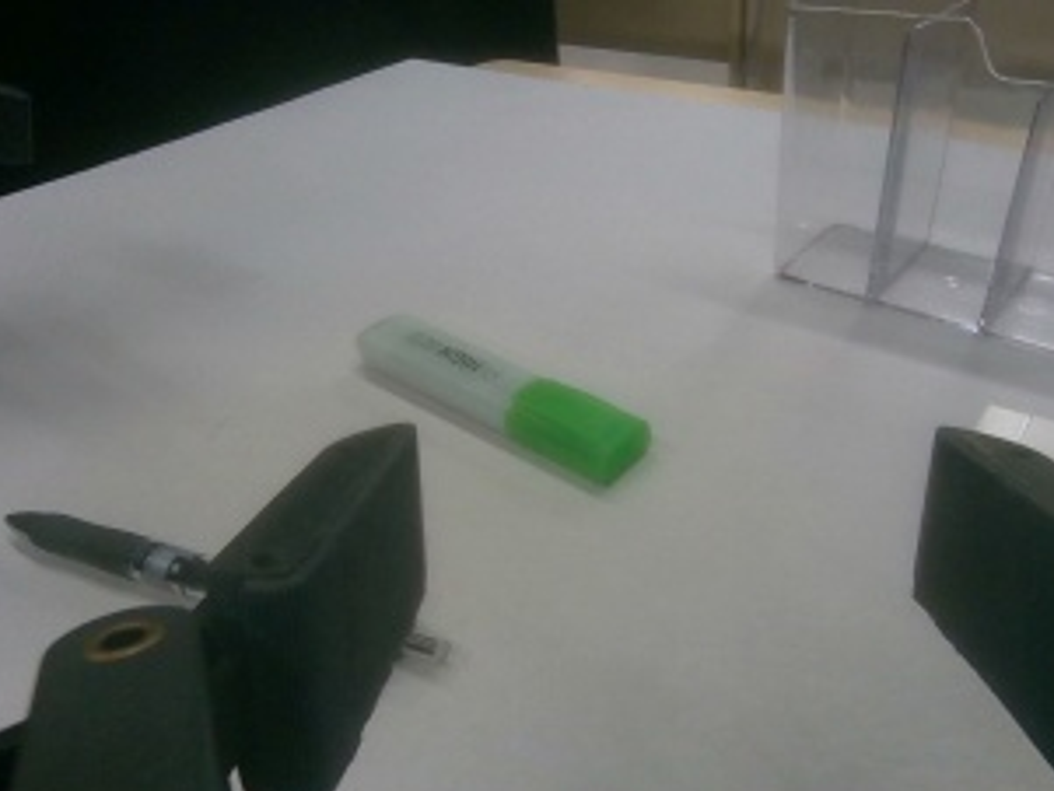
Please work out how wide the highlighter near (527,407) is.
approx. 2.3 cm
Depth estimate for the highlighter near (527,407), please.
approx. 23.6 cm
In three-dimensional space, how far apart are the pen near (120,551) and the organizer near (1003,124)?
approx. 28.9 cm
